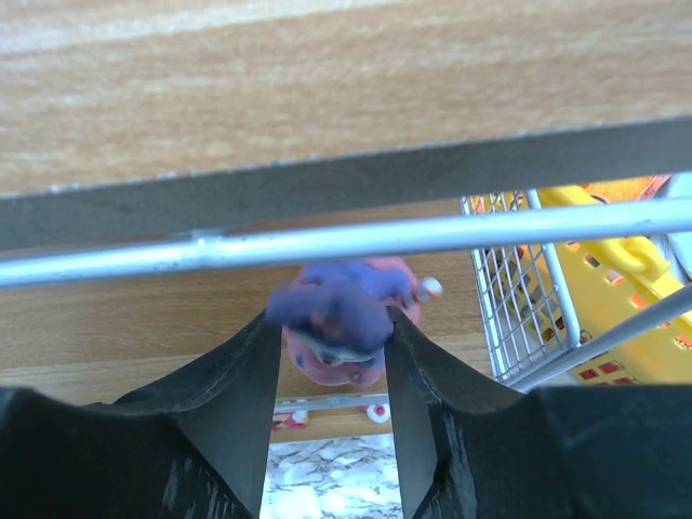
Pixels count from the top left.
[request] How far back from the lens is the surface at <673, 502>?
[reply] 29 millimeters
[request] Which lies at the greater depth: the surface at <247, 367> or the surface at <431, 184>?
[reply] The surface at <247, 367>
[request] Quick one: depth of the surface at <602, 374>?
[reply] 353 millimeters
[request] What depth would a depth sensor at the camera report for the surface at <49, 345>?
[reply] 206 millimeters
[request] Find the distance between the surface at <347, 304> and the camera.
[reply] 145 millimeters
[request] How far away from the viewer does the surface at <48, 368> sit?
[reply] 201 millimeters
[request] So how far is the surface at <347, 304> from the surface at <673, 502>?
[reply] 118 millimeters
